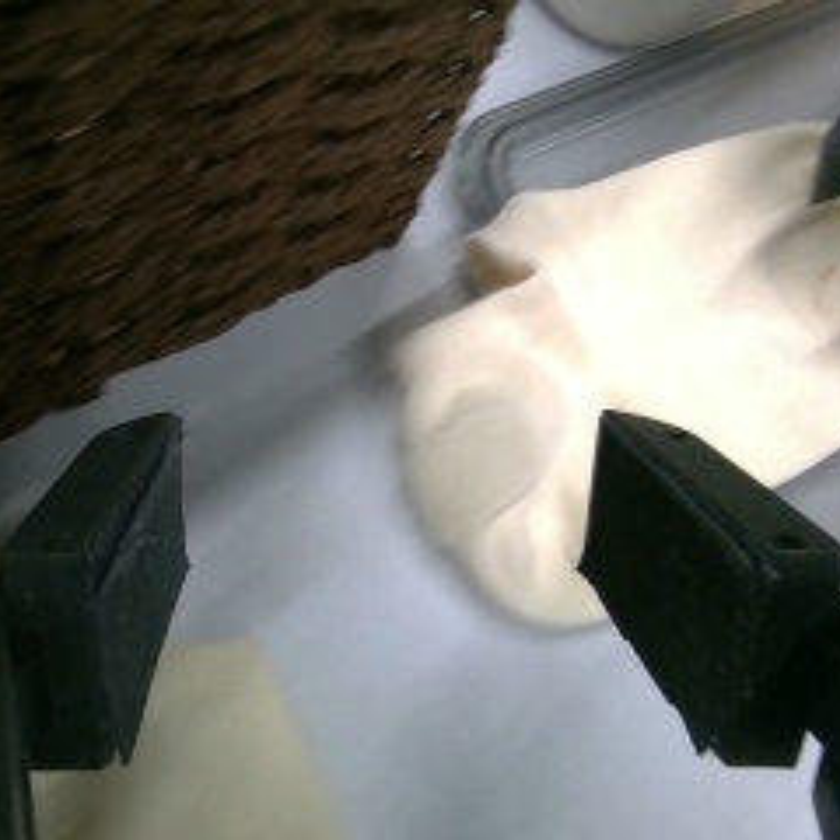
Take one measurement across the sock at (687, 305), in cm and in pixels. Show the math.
Physical size ≈ 7.7 cm
Edges: (602, 182), (802, 470)
Apparent size = sqrt((802 - 602)^2 + (470 - 182)^2) = 351 px
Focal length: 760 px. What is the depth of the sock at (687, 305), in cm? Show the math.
Depth = focal length * physical size / apparent size = 760 * 7.7 / 351 = 16.7 cm
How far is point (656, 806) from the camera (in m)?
0.137
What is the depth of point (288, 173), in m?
0.127
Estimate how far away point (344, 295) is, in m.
0.168
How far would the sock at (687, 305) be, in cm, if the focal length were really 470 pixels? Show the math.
Depth = focal length * physical size / apparent size = 470 * 7.7 / 351 = 10.3 cm
